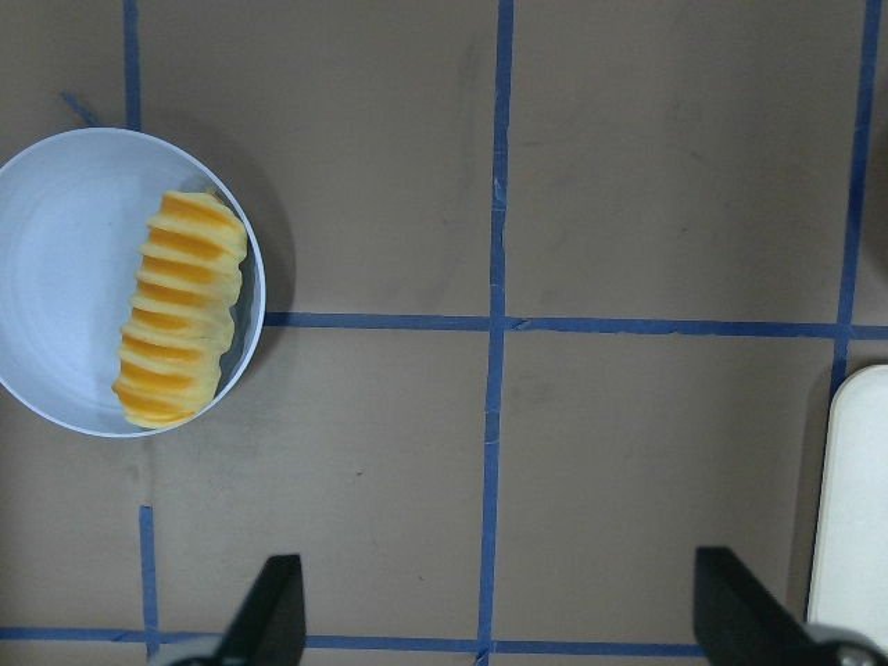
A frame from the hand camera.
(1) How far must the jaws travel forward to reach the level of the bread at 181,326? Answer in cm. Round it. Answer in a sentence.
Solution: To be level with the bread at 181,326, the gripper must still advance 24cm.
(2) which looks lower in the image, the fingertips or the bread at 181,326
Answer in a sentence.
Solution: The fingertips are lower in the image.
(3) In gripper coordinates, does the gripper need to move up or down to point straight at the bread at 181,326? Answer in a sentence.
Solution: In the end effector's frame, pointing straight at the bread at 181,326 requires the gripper to move up.
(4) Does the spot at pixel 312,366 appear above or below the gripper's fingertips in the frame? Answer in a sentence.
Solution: The spot at pixel 312,366 appears above the gripper's fingertips in the frame.
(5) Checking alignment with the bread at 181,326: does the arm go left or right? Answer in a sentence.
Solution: For alignment with the bread at 181,326, the direction of travel is left.
